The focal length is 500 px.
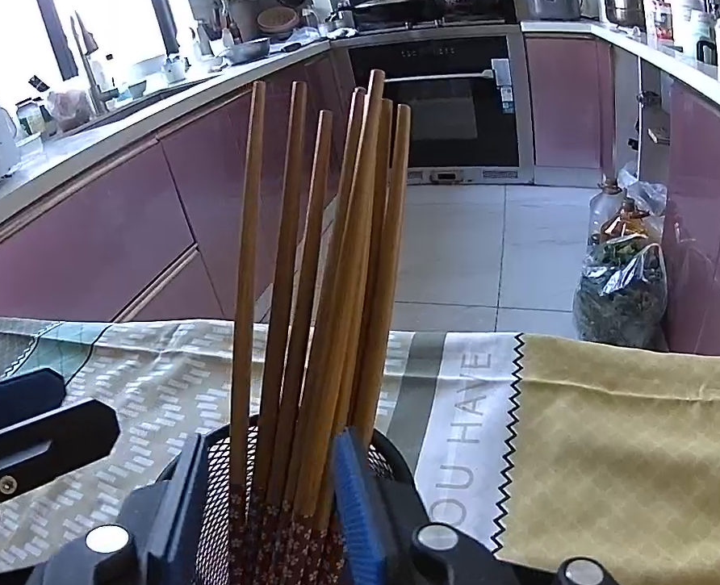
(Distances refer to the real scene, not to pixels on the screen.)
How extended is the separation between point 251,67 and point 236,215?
1.937 feet

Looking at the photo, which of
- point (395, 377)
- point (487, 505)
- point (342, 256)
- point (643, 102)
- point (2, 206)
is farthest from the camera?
point (643, 102)

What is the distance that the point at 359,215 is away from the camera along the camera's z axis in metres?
0.154

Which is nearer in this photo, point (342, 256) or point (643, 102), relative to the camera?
point (342, 256)

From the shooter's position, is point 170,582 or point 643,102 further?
point 643,102

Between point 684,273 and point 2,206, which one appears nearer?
point 2,206

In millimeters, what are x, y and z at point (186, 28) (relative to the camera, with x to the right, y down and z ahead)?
(-778, -1304, 2058)

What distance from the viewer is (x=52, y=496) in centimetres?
25.5

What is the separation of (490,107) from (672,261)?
131.8 cm

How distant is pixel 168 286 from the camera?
1.156 m

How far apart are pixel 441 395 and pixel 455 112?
2.175 m

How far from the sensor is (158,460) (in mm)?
279

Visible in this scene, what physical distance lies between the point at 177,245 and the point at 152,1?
1616mm

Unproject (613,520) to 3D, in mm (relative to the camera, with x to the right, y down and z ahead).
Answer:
(131, 107, 204)

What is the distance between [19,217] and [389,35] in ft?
6.096

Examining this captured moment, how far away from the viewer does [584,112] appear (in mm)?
2030

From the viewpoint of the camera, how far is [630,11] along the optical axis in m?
1.473

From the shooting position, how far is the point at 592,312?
1218mm

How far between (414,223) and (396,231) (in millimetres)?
2019

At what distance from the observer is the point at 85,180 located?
0.891 meters

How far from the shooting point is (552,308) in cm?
151.6

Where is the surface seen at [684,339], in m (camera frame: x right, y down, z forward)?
(0.801, 0.095, 1.018)

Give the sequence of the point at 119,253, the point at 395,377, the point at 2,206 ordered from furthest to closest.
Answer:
the point at 119,253 > the point at 2,206 > the point at 395,377
